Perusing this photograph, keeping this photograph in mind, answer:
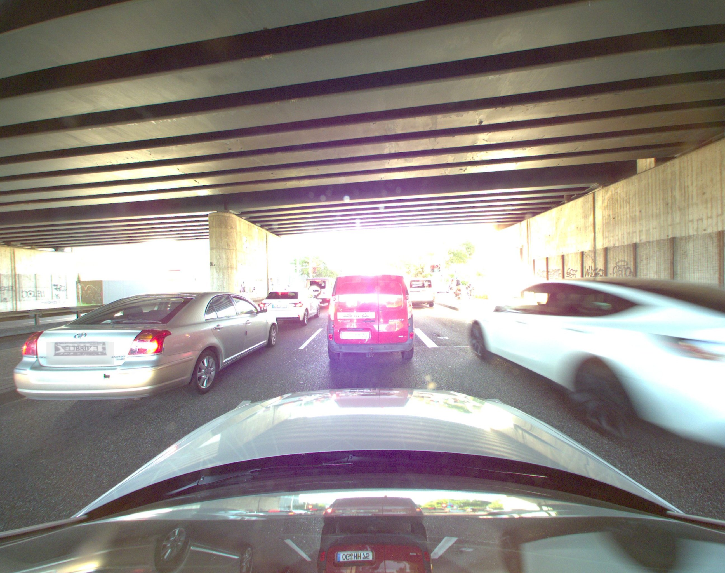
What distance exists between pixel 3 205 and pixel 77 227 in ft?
12.4

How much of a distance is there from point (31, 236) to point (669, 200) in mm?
33031

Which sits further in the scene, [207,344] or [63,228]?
[63,228]

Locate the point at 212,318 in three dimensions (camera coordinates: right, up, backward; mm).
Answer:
(-2487, -530, -4360)

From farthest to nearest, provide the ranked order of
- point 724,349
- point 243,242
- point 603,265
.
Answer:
point 243,242 > point 603,265 > point 724,349

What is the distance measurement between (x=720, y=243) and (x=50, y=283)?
37.6 metres

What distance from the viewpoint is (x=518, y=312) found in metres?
4.44

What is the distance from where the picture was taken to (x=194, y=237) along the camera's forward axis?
20.1 metres

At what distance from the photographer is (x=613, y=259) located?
9.46 meters

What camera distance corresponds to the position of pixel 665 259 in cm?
778

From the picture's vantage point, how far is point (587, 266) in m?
10.6

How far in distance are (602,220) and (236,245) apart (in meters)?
15.1

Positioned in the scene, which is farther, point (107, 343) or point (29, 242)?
point (29, 242)

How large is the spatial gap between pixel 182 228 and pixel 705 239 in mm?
22637

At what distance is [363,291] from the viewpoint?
5.21m

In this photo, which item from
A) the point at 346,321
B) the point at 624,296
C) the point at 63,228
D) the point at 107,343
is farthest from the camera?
the point at 63,228

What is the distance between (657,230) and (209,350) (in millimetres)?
11867

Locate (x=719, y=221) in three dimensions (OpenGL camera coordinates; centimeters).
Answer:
(850, 152, -656)

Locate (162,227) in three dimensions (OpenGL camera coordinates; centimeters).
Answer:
(-1305, 359, -1724)

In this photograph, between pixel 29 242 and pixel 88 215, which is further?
pixel 29 242

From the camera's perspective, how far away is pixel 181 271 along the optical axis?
203ft

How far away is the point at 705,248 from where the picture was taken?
683 cm

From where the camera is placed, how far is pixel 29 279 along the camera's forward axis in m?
20.7
